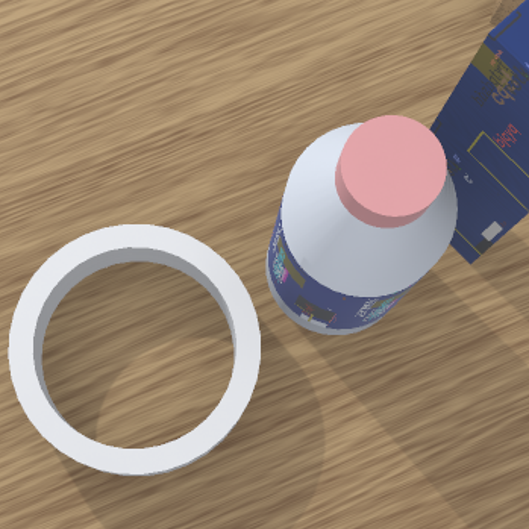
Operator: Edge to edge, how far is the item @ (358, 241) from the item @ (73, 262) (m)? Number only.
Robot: 0.011
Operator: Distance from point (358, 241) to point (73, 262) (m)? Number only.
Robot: 0.128
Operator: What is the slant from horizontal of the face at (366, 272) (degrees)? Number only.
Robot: 61
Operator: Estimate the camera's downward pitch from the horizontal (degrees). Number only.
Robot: 77
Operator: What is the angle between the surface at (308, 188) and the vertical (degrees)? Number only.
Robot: 29
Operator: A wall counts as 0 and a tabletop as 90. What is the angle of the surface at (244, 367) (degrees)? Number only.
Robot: 90
